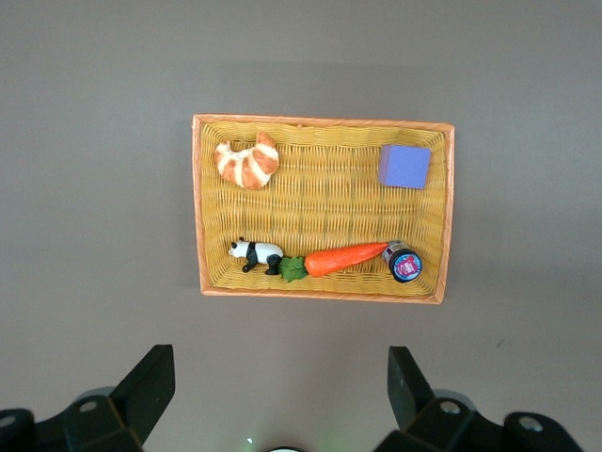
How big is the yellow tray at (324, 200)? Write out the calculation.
Real size ≈ 39.6 cm
Edges: (195, 204), (451, 213)
Size in the image = √((451 − 195)² + (213 − 204)²) = 256 px
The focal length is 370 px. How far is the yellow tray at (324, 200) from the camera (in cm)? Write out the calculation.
Distance from the camera = focal length × real size / size in the image = 370 × 39.6 / 256 = 57.2 cm
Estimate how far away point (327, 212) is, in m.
0.625
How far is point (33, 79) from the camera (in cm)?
59.7
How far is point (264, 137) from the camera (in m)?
0.571
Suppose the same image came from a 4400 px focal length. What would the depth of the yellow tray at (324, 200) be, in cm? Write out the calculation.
Distance from the camera = focal length × real size / size in the image = 4400 × 39.6 / 256 = 680.6 cm
